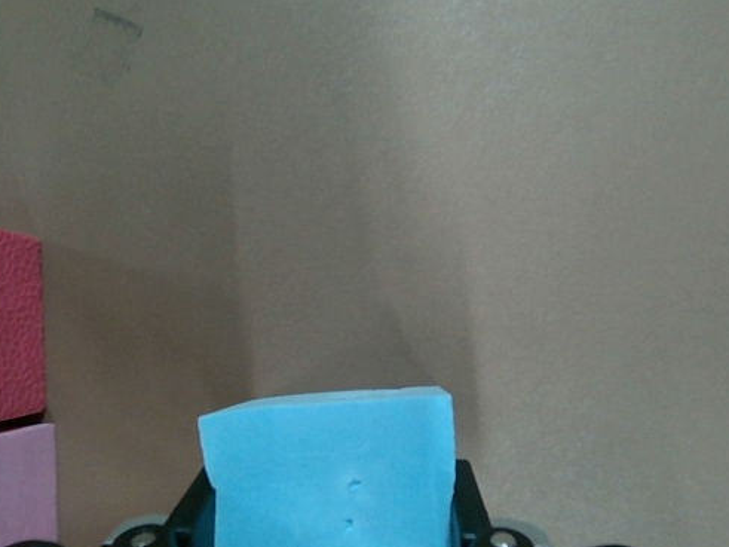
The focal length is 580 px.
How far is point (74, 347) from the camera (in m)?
0.196
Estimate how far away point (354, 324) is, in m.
0.192
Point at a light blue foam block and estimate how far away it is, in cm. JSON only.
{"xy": [334, 483], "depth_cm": 13.5}
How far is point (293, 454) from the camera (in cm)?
13.6
